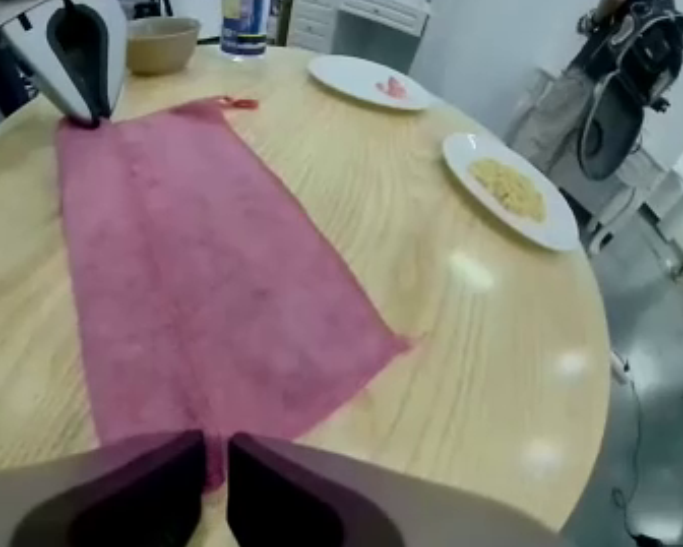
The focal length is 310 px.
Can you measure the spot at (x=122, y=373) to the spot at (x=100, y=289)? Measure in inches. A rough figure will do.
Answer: 2 inches
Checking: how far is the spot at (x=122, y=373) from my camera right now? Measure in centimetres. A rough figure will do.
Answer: 11 centimetres
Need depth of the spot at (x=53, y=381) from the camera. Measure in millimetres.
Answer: 89 millimetres
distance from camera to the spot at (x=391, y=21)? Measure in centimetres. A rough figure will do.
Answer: 175 centimetres
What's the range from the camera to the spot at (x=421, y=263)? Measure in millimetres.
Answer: 204 millimetres
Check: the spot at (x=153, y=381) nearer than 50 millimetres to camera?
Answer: No
